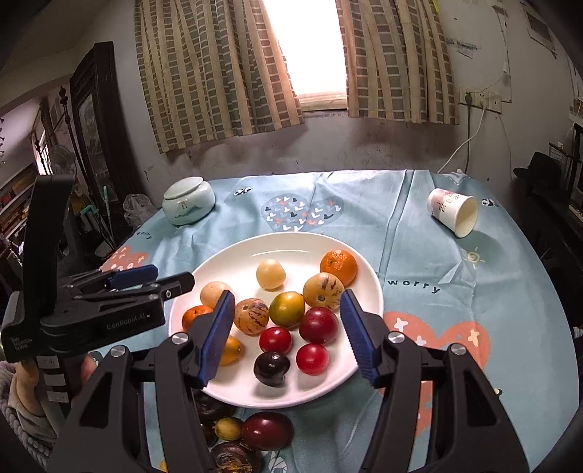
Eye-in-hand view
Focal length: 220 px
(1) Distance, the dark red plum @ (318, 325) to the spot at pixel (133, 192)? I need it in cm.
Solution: 172.1 centimeters.
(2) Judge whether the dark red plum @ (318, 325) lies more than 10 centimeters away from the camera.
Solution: Yes.
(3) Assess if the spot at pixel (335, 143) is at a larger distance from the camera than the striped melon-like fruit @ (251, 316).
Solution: Yes.
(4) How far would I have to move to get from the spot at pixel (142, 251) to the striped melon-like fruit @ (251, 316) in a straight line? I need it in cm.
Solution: 37.5 centimeters.
